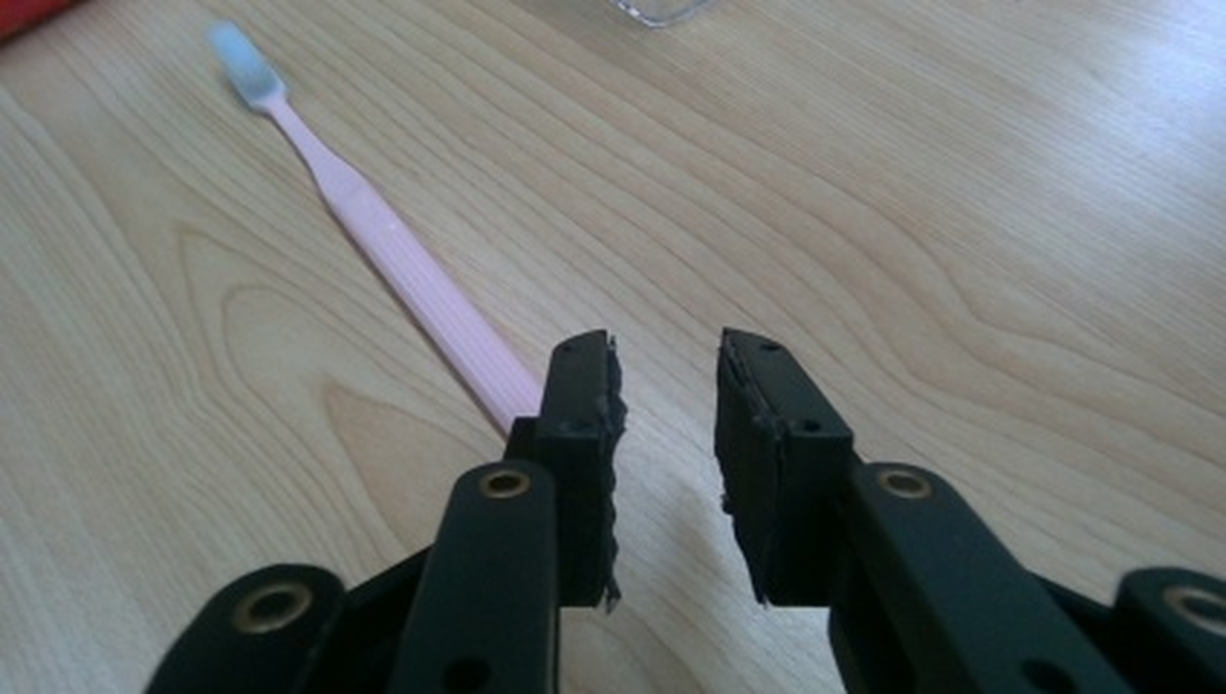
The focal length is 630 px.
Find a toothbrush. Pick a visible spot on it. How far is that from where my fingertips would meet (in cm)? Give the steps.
Where the fingertips would meet: at (661, 394), depth ≈ 11.2 cm
Toothbrush: at (504, 386), depth ≈ 14.8 cm
Forward = object depth - fingertip depth = 14.8 - 11.2 = 3.6 cm
Right of the fingertips ≈ -3.4 cm
Down from the fingertips ≈ 0.1 cm
Total distance = √(forward² + right² + down²) = √(3.6² + (-3.4)² + 0.1²) = 5.0 cm
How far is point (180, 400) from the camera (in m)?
0.147
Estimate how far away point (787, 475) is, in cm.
7.5
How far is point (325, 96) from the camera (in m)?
0.198
